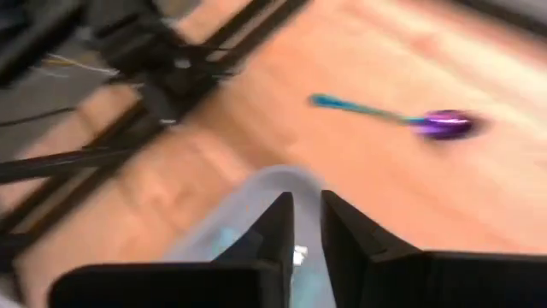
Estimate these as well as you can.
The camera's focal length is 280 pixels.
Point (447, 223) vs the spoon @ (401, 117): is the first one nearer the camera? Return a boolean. True
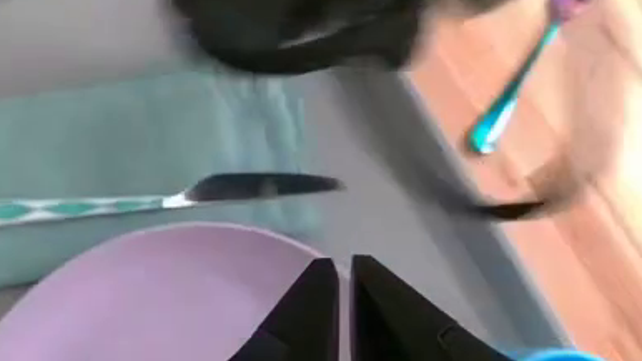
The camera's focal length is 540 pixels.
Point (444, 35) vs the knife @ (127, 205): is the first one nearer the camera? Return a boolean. False
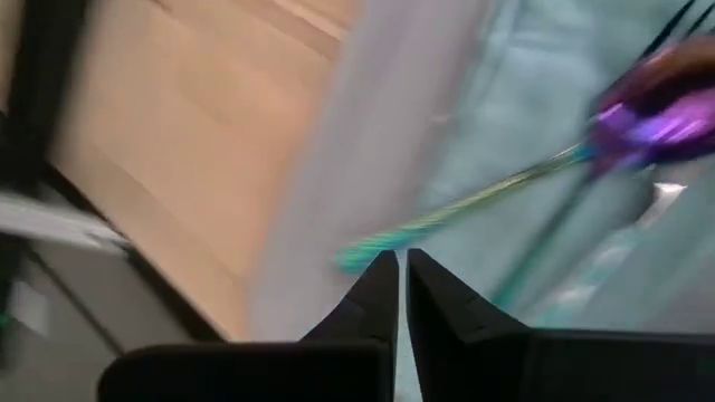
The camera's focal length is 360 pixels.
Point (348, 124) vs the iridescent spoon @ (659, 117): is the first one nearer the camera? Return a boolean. False
